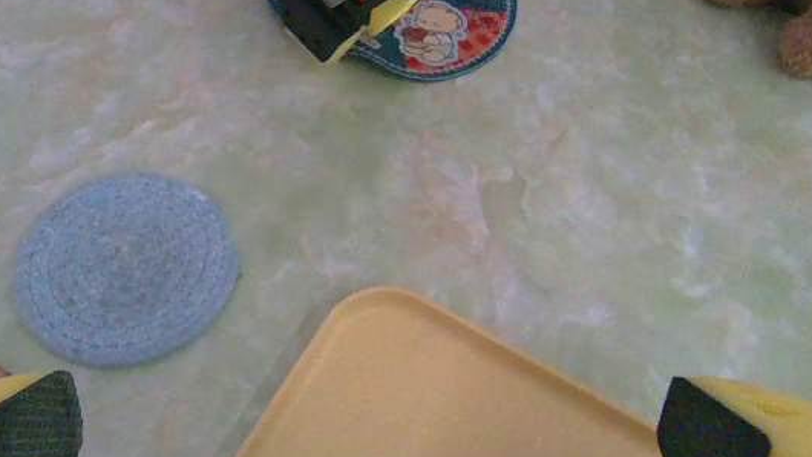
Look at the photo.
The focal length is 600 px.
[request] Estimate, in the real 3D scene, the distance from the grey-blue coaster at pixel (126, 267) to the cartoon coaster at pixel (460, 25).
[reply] about 27.0 cm
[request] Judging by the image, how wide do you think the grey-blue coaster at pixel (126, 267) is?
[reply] about 10.4 cm
